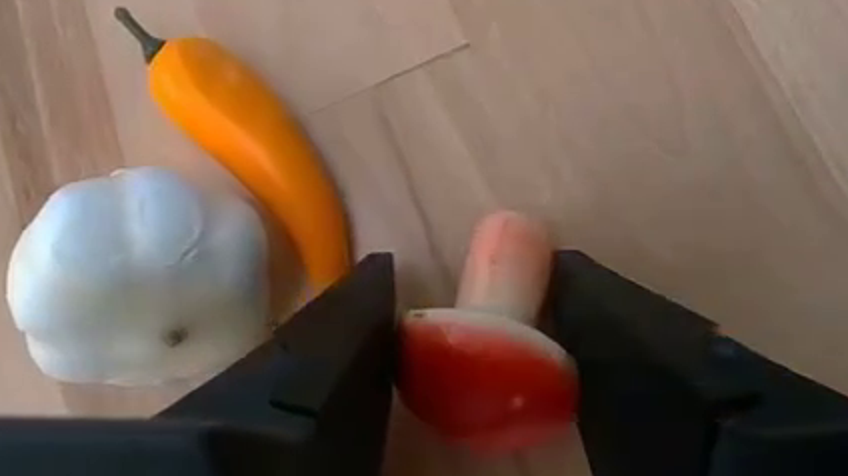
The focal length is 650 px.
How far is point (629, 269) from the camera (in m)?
0.109
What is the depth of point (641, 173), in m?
0.113
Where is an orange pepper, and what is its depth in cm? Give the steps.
Position in the image: (217, 101)
Opposite edges: (213, 155), (279, 100)
Span in the image = √((279 − 213)² + (155 − 100)²) = 86 px
Actual span ≈ 1.5 cm
Depth = focal length × actual span ÷ span in the image = 650 × 1.5 ÷ 86 = 11.3 cm
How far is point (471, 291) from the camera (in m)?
0.100
